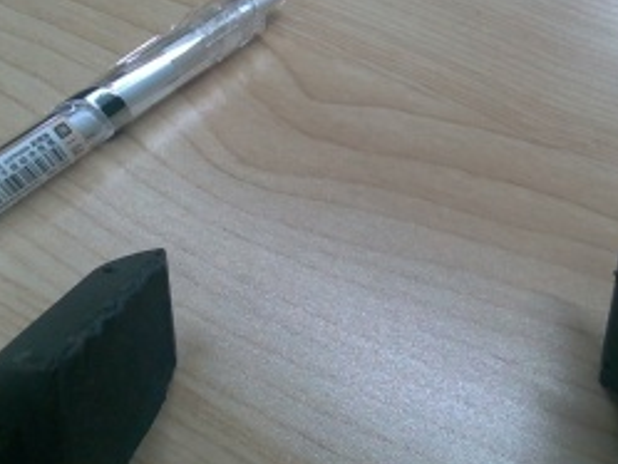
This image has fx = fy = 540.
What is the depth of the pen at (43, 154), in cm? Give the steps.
Physical span ~ 1.0 cm
Endpoints: (28, 132), (56, 173)
Span in the image = sqrt((56 - 28)**2 + (173 - 132)**2) = 50 px
Depth = focal length * physical span / span in the image = 540 * 1.0 / 50 = 10.8 cm
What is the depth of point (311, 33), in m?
0.145
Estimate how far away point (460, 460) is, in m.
0.094
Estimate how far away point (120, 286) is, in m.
0.076
